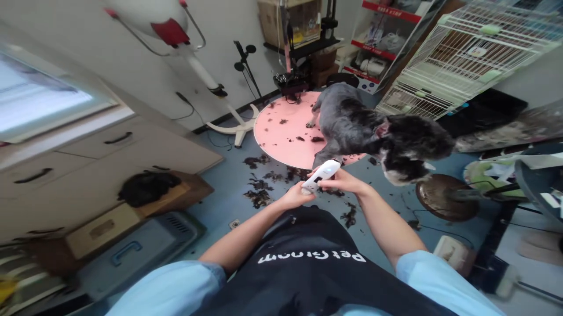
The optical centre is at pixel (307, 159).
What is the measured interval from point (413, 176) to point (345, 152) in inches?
6.55

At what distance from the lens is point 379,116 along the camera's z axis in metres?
0.33

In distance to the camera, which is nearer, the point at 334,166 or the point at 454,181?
the point at 334,166

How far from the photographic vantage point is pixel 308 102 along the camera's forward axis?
875mm

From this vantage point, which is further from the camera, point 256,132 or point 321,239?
point 256,132

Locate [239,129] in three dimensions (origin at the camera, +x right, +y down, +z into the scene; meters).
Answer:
(-0.746, -0.430, 1.520)

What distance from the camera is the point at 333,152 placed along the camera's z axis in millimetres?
400

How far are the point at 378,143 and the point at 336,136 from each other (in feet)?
0.39

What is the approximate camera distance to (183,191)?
1199 millimetres

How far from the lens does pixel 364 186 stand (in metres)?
0.32

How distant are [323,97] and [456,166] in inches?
84.46

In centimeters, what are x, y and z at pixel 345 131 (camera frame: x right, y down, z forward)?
(10.2, -9.6, 37.0)

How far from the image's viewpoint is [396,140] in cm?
26.4

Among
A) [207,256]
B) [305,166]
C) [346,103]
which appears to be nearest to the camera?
[207,256]

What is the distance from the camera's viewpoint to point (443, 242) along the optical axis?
120.0cm

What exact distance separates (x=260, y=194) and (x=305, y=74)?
179.4 cm

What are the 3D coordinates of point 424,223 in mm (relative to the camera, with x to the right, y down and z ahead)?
(1076, 787, 1273)

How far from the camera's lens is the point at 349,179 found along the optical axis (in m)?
0.33

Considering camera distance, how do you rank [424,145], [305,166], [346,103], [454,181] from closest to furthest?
[424,145]
[346,103]
[305,166]
[454,181]

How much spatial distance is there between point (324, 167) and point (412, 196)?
1.58 metres

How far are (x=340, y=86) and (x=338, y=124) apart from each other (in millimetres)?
238

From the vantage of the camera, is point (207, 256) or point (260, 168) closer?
point (207, 256)

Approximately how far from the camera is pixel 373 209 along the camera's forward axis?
323 mm
